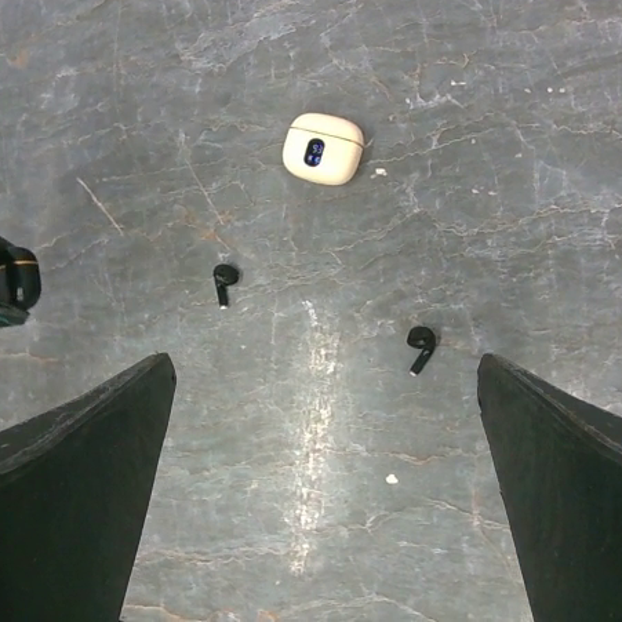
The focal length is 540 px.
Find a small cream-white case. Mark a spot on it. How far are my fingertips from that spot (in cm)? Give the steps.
Where the fingertips would meet: pixel (324, 367), depth: about 14.9 cm
Small cream-white case: pixel (341, 138), depth: about 35.2 cm
Ahead = object depth - fingertip depth = 35.2 - 14.9 = 20.3 cm
Right of the fingertips: about 0.9 cm
Down from the fingertips: about -12.1 cm
Straight-line distance = sqrt(ahead^2 + right^2 + down^2) = sqrt(20.3^2 + 0.9^2 + (-12.1)^2) = 23.6 cm
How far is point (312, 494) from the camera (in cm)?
36.3
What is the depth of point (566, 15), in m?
0.337
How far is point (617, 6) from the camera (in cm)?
32.9
